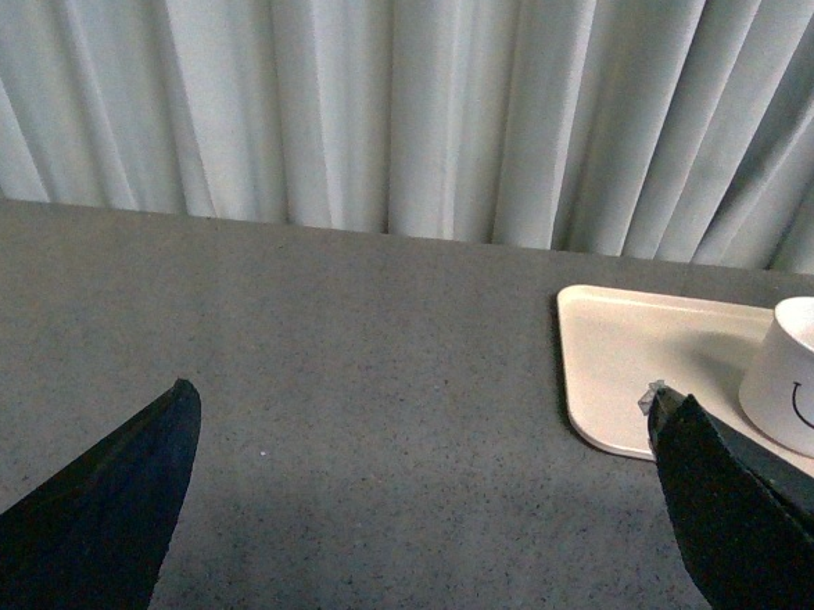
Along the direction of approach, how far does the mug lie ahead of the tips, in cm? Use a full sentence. Counting only the direction the gripper points, the mug is ahead of the jaw tips by 21.9 cm.
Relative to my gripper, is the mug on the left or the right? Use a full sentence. The side of the gripper that the mug is on is the right.
